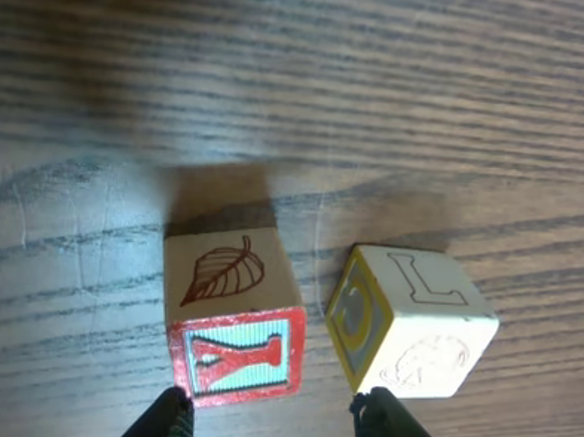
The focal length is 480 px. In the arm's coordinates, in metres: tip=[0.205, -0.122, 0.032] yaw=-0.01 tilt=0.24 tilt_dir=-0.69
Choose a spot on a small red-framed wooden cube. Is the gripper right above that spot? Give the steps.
Small red-framed wooden cube: at (237, 330)
Spot straight below the gripper: (253, 355)
Error right in the image ≈ -0.003 m
Error up in the image ≈ 0.008 m
Image right, in the arm's axes = (cos(yaw), sin(yaw)) = (cos(-0.01), sin(-0.01)) = (1.000, -0.010)
Image up, in the arm's axes = (-sin(yaw), cos(yaw)) = (0.010, 1.000)
Move = error right × image right + error up × image up = -0.003 × (1.000, -0.010) + 0.008 × (0.010, 1.000) = (-0.003, 0.008) m
New position = tip + move = (0.205, -0.122) + (-0.003, 0.008) = (0.202, -0.114) m
Distance to move = √((-0.003)² + 0.008²) = 0.009 m
Lined up (within 0.02 m)? 0.009 < 0.02, so yes
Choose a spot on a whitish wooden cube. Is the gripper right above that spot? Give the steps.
Whitish wooden cube: at (418, 330)
Spot straight below the gripper: (253, 355)
Error right in the image ≈ 0.039 m
Error up in the image ≈ 0.000 m
Image right, in the arm's axes = (cos(yaw), sin(yaw)) = (cos(-0.01), sin(-0.01)) = (1.000, -0.010)
Image up, in the arm's axes = (-sin(yaw), cos(yaw)) = (0.010, 1.000)
Move = error right × image right + error up × image up = 0.039 × (1.000, -0.010) + 0.000 × (0.010, 1.000) = (0.039, 0.000) m
New position = tip + move = (0.205, -0.122) + (0.039, 0.000) = (0.244, -0.122) m
Distance to move = √(0.039² + 0.000²) = 0.039 m
Lined up (within 0.02 m)? 0.039 ≥ 0.02, so no
